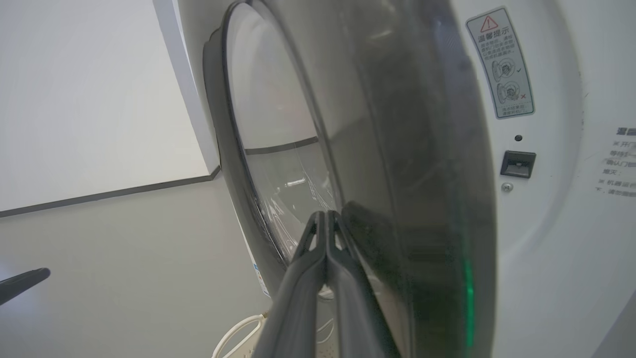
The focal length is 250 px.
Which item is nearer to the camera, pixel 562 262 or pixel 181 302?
pixel 562 262

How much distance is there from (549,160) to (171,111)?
5.117 feet

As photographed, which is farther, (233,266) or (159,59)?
(159,59)

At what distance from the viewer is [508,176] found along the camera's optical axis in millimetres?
196

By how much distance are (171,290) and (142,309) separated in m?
0.084

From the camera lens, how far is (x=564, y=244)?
0.176 m

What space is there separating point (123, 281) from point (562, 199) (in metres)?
1.072

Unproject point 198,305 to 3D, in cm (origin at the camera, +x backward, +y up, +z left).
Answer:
(-66.9, -35.0, 32.8)

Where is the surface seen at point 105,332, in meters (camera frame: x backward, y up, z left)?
(-0.620, -0.408, 0.563)

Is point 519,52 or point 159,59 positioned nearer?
point 519,52

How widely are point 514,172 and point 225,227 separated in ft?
3.315

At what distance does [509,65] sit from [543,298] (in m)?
0.194

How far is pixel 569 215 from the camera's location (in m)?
0.168

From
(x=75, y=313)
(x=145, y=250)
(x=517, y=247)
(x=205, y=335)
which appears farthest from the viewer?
(x=145, y=250)

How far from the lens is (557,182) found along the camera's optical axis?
17.2 centimetres

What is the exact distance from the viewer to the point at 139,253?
0.915 meters

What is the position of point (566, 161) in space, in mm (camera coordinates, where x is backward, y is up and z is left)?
(-163, 12, -173)

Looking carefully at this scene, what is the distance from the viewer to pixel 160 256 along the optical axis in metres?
0.885

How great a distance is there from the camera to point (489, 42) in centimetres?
17.0

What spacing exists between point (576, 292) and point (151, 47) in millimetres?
1643

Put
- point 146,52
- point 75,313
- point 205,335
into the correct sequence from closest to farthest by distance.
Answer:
point 205,335
point 75,313
point 146,52

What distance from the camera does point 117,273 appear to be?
0.825 m

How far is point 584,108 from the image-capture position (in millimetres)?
143
